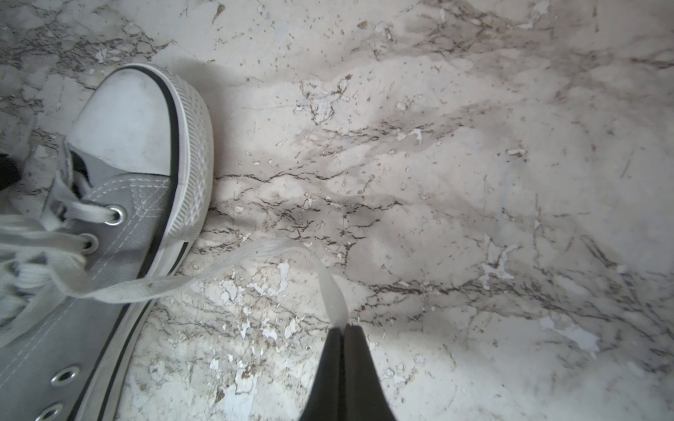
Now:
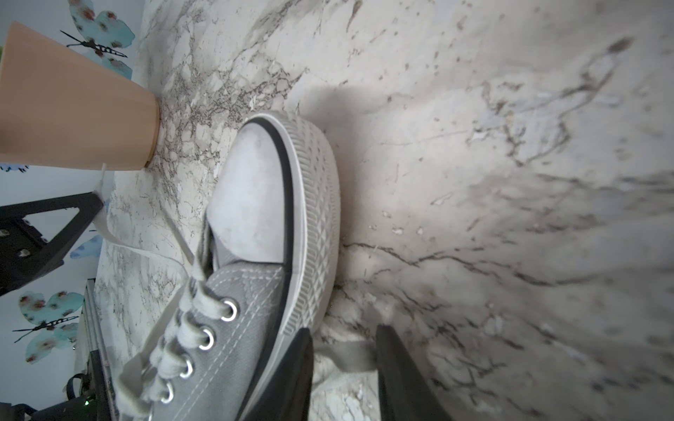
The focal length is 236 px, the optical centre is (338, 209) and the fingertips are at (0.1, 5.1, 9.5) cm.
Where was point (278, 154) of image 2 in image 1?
[163, 95]
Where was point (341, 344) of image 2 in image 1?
[216, 248]
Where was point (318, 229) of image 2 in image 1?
[199, 154]
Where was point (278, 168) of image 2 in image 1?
[164, 105]
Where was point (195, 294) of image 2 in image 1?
[64, 210]
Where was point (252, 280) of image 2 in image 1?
[141, 188]
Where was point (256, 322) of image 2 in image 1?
[144, 223]
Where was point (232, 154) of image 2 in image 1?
[108, 90]
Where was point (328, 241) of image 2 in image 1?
[206, 165]
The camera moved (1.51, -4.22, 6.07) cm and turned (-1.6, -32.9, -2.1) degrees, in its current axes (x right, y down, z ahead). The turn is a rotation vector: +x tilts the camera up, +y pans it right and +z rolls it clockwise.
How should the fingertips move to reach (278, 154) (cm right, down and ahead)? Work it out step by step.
In image 1: (163, 95)
Lens distortion: small
Corrected for the turn = (163, 95) rotated by (1.6, 32.9, 2.1) degrees = (325, 107)
Shift in x = 325 - 278 = 47 px
Pixels from centre = 325 - 338 = -13 px
Depth = (focal length · move right - pixels from centre · move ahead) / shift = (236 · 1.51 - (-13) · 6.07) / 47 = (356.36 - (-78.91)) / 47 = 435.27 / 47 = 9.3 cm
Right of the camera ≈ -2.4 cm
Down from the camera ≈ -2.0 cm
Offset = (right, down, depth) - fingertips = (-2.4, -2.0, 9.3) - (0.1, 5.1, 9.5) = (-2.5, -7.1, -0.2) cm
Is that point where the fingertips would close? no
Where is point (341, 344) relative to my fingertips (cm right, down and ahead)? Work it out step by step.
In image 1: (216, 248)
Lens distortion: small
Corrected for the turn = (216, 248) rotated by (1.6, 32.9, 2.1) degrees = (360, 236)
Shift in y = 236 - 344 = -108 px
Pixels from centre = 236 - 209 = 27 px
Depth = (focal length · move down - pixels from centre · move ahead) / shift = (236 · (-4.22) - 27 · 6.07) / (-108) = (-995.92 - 163.89) / (-108) = -1159.81 / (-108) = 10.7 cm
Right of the camera ≈ 0.1 cm
Down from the camera ≈ 5.7 cm
Offset = (right, down, depth) - fingertips = (0.1, 5.7, 10.7) - (0.1, 5.1, 9.5) = (0.0, 0.6, 1.2) cm
Is that point where the fingertips would close? maybe
